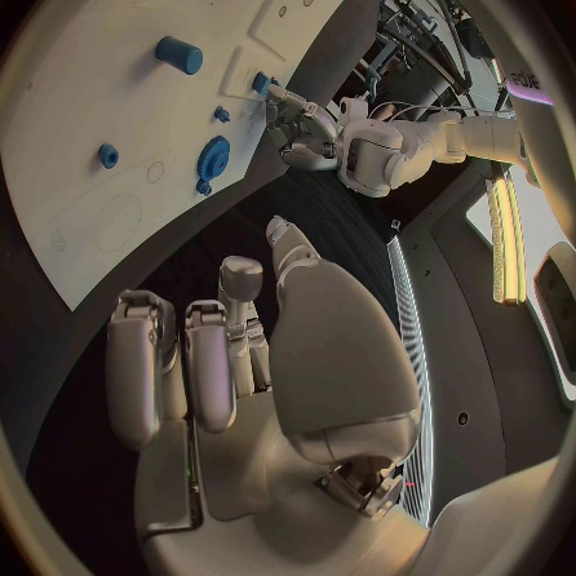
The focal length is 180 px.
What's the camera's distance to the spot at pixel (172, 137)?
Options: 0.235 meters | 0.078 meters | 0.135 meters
0.135 meters
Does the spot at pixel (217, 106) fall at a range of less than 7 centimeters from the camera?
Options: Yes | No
No
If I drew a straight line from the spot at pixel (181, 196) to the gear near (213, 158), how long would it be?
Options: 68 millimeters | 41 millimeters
68 millimeters
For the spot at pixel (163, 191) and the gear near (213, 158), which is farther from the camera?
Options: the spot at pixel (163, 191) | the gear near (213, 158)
the gear near (213, 158)
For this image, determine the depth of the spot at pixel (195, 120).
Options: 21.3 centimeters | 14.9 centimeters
14.9 centimeters
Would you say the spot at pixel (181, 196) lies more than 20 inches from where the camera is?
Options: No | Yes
No
